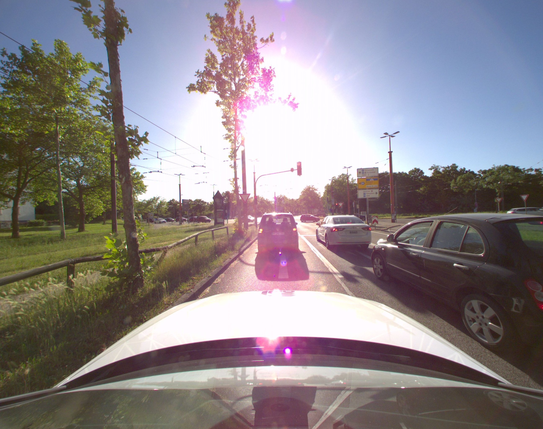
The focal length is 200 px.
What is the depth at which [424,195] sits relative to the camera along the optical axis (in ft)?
209

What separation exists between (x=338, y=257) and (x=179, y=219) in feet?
169

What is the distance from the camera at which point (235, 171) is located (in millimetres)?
12477

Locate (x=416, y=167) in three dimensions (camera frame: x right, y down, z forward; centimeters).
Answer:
(4690, -1515, 6747)

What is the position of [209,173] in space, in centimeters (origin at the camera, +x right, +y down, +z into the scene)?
(-742, -440, 2281)

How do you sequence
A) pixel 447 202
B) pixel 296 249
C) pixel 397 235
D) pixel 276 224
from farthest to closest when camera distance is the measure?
pixel 447 202, pixel 276 224, pixel 296 249, pixel 397 235

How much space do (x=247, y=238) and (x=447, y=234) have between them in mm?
9740

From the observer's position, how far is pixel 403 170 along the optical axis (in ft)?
226

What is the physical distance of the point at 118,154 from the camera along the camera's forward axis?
3.80 m

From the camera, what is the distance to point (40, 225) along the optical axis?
36.6 m

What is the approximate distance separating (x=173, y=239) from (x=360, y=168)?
64.1 ft

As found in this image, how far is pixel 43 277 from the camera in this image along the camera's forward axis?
5.02 meters

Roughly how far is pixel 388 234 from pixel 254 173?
37517 millimetres

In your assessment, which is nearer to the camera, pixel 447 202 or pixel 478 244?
pixel 478 244

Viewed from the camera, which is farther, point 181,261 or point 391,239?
point 181,261

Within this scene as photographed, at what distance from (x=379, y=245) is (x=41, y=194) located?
44.0m

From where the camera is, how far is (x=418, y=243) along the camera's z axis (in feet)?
11.5

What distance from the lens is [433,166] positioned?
63237 mm

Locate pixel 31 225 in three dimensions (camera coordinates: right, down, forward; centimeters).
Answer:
(-4234, 216, 3524)

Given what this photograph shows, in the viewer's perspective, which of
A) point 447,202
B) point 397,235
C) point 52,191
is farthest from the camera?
point 447,202

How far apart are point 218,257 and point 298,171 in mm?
12031

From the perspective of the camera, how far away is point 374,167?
2193 centimetres
